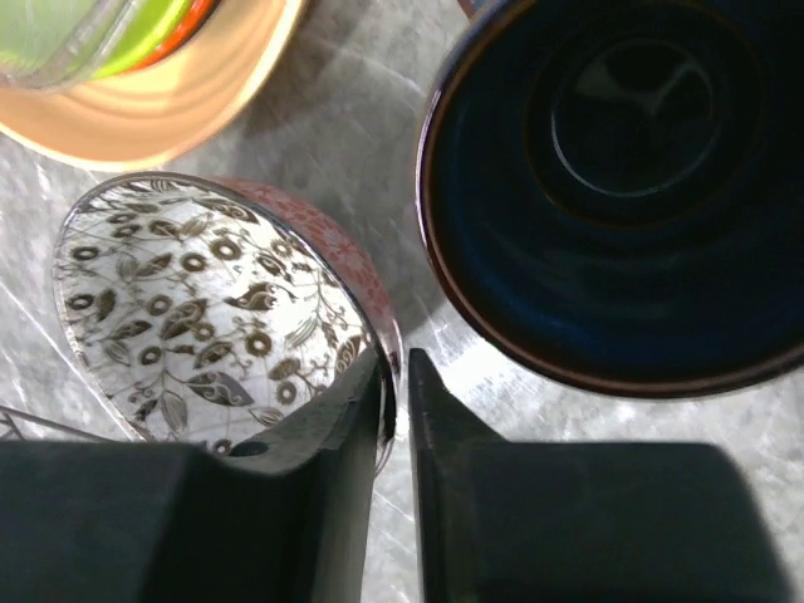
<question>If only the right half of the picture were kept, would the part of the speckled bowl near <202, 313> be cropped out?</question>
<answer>yes</answer>
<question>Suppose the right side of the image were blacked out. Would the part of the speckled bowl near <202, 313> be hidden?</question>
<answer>no</answer>
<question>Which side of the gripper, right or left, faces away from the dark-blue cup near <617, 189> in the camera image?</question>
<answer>left</answer>
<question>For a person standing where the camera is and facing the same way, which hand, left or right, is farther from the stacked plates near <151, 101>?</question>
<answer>right</answer>
